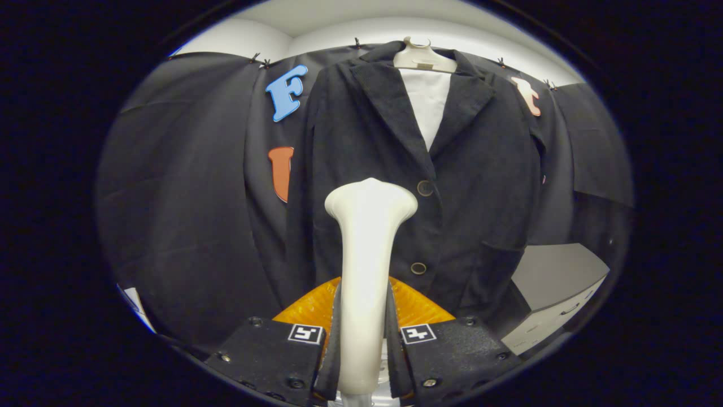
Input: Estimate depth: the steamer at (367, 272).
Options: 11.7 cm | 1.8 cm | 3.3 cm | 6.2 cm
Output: 11.7 cm
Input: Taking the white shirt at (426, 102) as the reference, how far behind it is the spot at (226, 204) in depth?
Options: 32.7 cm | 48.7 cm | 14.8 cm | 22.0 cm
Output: 48.7 cm
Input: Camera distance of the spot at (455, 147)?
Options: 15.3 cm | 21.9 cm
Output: 21.9 cm
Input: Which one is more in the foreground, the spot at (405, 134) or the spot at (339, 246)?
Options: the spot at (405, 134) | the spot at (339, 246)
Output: the spot at (405, 134)
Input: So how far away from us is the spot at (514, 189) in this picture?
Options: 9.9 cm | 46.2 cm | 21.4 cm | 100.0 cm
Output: 21.4 cm
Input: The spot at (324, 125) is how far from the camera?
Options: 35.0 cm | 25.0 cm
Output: 25.0 cm
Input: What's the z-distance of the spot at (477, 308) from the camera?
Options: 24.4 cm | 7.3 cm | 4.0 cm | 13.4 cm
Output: 24.4 cm
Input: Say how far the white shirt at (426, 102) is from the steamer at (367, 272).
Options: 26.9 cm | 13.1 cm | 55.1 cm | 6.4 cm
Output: 26.9 cm
